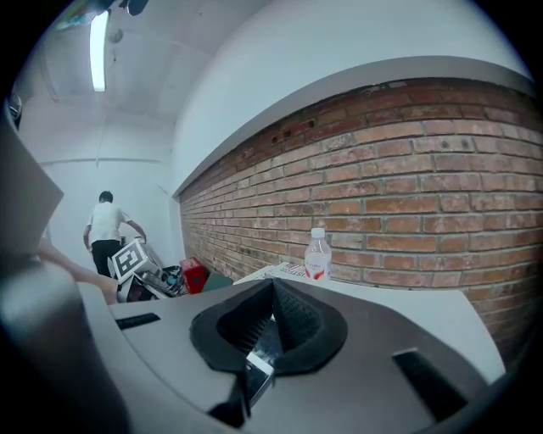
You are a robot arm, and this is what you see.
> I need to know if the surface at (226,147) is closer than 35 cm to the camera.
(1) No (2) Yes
1
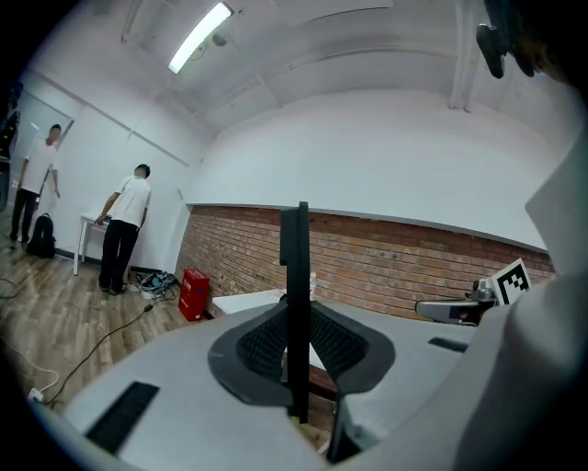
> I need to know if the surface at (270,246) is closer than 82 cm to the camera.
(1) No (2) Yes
1
